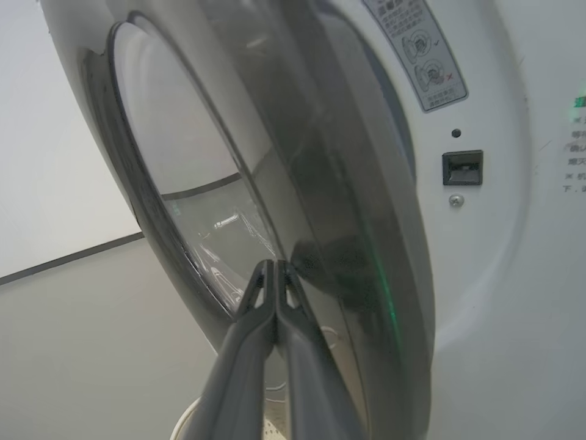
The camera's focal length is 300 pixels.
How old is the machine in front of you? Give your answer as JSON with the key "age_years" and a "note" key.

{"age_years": null, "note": "I can't tell the machine's age from this photo."}

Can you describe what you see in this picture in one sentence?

My gripper is in front of the open round door of a white front-loading washing machine, with a pale wall behind it.

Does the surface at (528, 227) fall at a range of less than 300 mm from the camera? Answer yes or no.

Yes.

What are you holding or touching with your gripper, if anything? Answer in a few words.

Nothing that I can see.

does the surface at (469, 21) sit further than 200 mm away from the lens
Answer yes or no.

No.

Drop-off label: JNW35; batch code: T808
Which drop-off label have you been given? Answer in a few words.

JNW35

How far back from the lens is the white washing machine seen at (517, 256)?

153 mm.

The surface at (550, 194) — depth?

131 mm.

